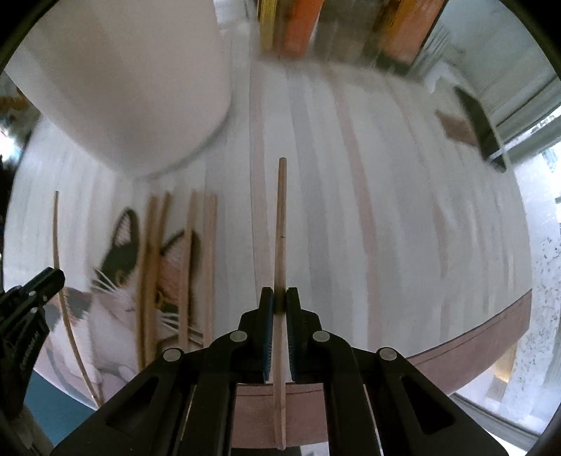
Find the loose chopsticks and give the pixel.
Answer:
(185, 263)

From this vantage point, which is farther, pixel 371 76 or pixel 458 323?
pixel 371 76

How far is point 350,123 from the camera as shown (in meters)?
0.199

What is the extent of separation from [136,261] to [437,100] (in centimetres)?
46.5

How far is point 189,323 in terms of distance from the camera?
16.7 cm

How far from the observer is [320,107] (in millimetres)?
201

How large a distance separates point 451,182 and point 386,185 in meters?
0.103

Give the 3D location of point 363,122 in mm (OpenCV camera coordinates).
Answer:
(90, -128, 200)

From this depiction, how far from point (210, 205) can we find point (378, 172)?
6.37 inches

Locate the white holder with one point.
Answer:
[129, 87]

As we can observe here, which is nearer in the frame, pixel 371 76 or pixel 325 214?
pixel 325 214

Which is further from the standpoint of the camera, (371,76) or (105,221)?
(371,76)

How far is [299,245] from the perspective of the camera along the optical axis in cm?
17.7

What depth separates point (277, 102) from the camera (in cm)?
20.0

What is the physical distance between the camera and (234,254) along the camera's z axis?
0.572ft

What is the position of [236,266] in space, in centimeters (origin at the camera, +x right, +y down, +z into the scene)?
(-3.6, 2.2, 17.3)

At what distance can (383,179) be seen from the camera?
0.619ft

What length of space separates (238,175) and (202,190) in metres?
0.035

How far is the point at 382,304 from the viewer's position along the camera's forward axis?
0.556ft
